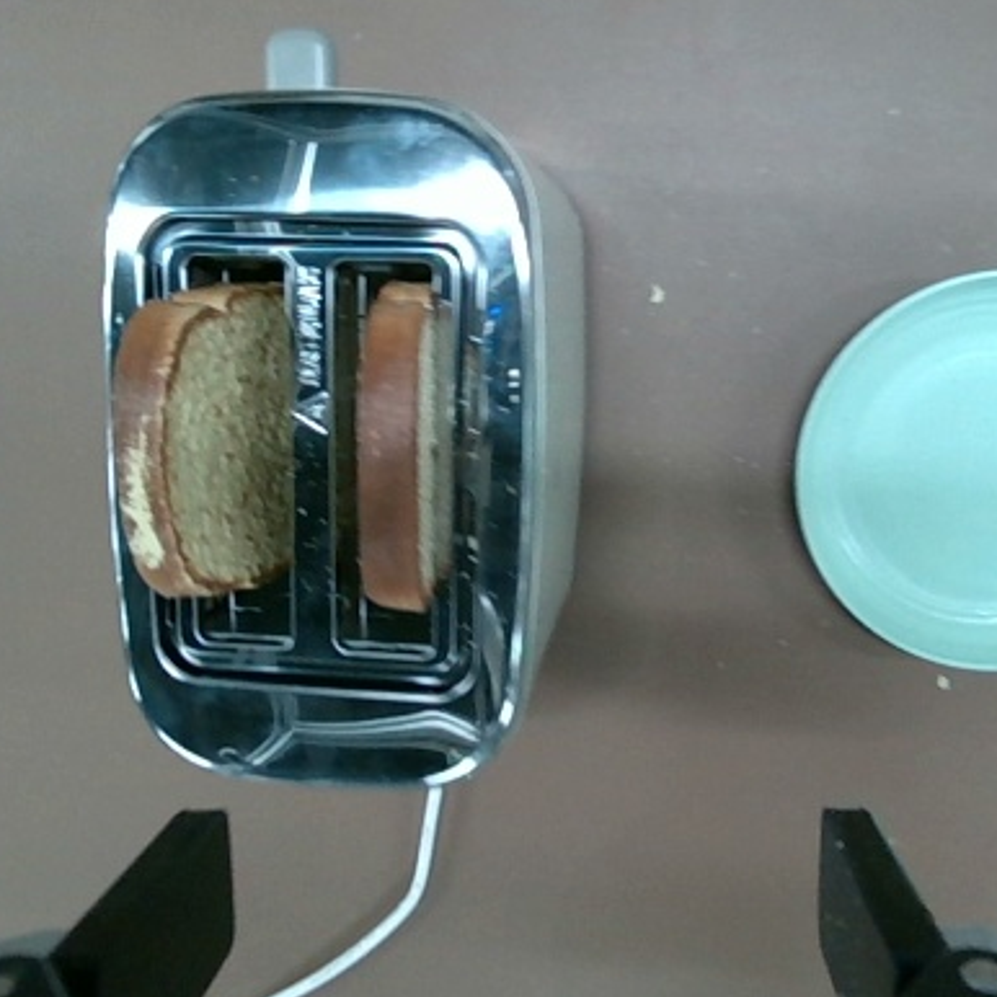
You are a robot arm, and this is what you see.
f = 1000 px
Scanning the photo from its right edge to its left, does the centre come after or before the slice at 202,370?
Before
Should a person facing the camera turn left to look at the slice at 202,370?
No
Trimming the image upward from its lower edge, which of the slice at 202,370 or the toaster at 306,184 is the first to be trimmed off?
The slice
